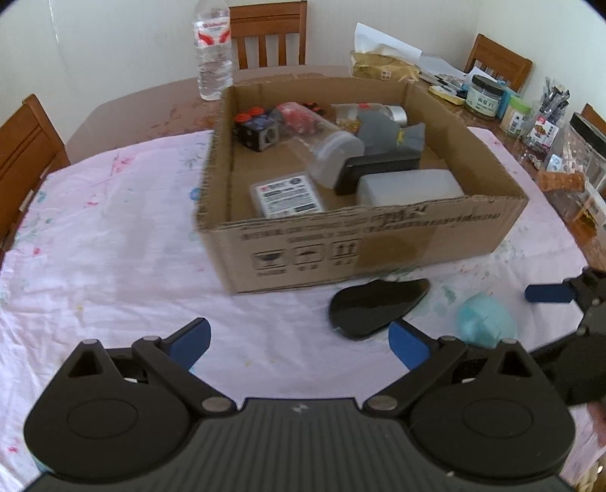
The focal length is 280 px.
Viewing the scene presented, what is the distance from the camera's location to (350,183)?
0.227 metres

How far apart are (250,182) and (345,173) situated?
3.72 inches

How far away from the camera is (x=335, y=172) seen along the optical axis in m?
0.231

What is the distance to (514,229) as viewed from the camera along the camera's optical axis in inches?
9.99

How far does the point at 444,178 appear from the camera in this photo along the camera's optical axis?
0.208 metres

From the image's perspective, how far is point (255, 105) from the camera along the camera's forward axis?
31.6 centimetres

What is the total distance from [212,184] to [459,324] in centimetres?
20.8

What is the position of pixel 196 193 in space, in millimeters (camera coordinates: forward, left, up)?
(275, 107, 63)

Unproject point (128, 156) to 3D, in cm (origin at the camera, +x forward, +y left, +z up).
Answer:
(31.8, 23.4, 13.3)

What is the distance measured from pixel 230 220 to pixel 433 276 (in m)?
0.177

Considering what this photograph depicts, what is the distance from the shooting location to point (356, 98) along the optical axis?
0.328 metres

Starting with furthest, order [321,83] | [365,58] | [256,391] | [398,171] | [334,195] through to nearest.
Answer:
[365,58]
[321,83]
[334,195]
[398,171]
[256,391]

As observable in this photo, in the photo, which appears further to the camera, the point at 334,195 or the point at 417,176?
the point at 334,195

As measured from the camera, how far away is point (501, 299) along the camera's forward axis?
0.205m

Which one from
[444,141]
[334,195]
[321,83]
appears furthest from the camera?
[321,83]

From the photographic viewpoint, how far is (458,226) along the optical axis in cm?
18.0

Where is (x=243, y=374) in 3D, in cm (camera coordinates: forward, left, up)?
(17.4, 3.7, -8.0)

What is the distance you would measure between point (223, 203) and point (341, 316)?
0.405ft

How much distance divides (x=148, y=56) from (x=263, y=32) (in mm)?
508

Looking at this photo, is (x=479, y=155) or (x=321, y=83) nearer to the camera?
(x=479, y=155)

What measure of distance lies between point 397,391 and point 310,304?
5.60 inches

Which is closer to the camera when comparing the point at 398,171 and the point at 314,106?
the point at 398,171

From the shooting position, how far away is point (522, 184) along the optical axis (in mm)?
306
